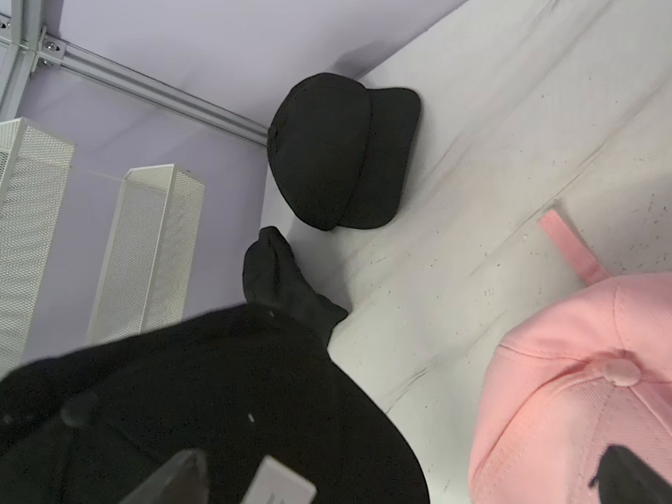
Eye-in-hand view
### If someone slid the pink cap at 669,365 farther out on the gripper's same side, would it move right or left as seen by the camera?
right

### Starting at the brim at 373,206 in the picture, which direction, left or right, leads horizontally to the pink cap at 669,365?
right

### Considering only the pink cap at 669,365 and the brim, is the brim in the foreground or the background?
the background

